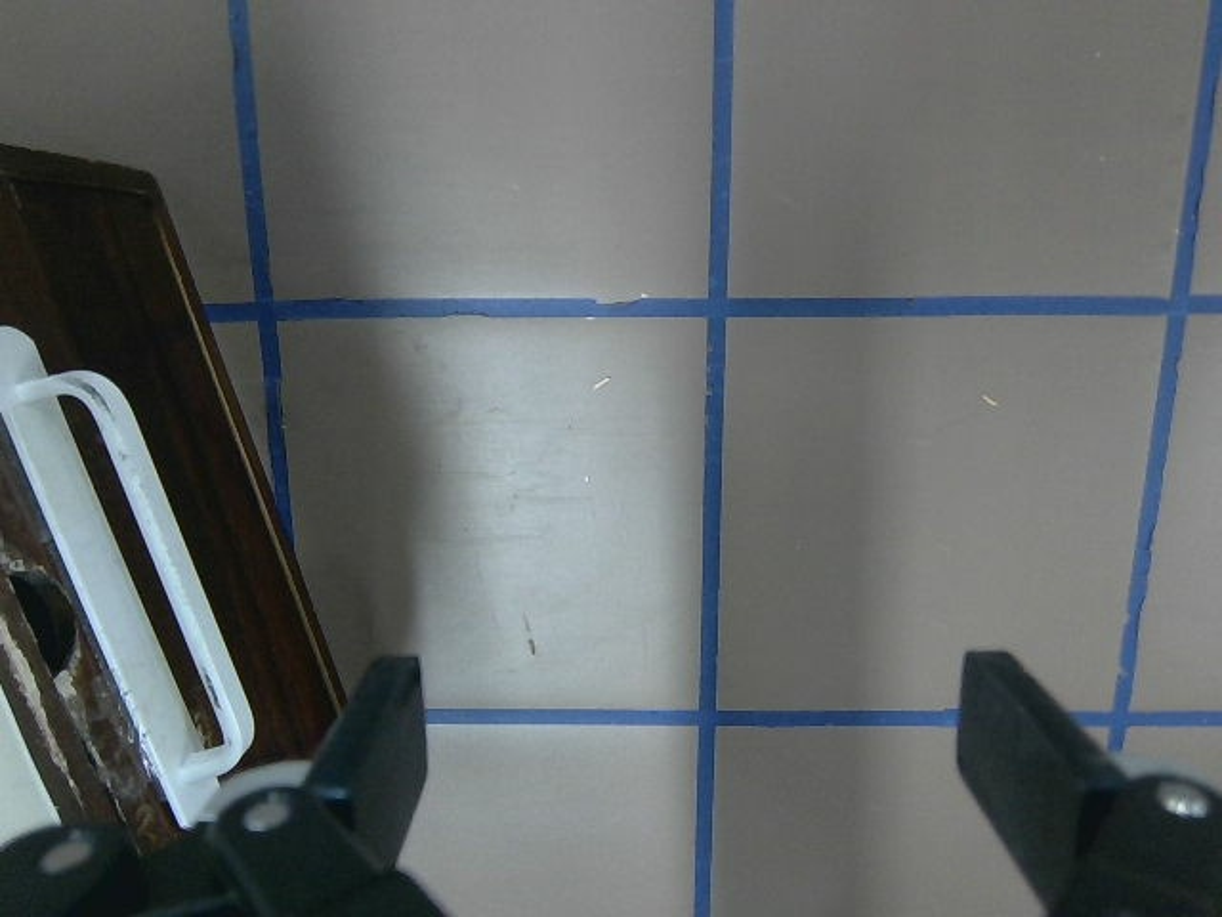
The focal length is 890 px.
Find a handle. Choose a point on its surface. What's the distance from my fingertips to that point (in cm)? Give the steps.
Where the fingertips would meet: at (689, 673), depth ~ 15.9 cm
Handle: at (188, 768), depth ~ 34.8 cm
Ahead = object depth - fingertip depth = 34.8 - 15.9 = 18.9 cm
Right of the fingertips ~ -18.2 cm
Down from the fingertips ~ 8.4 cm
Distance = sqrt(ahead**2 + right**2 + down**2) = sqrt(18.9**2 + (-18.2)**2 + 8.4**2) = 27.6 cm
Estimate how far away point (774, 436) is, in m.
0.48
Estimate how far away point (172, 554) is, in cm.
33.2
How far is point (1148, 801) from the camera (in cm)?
9.9
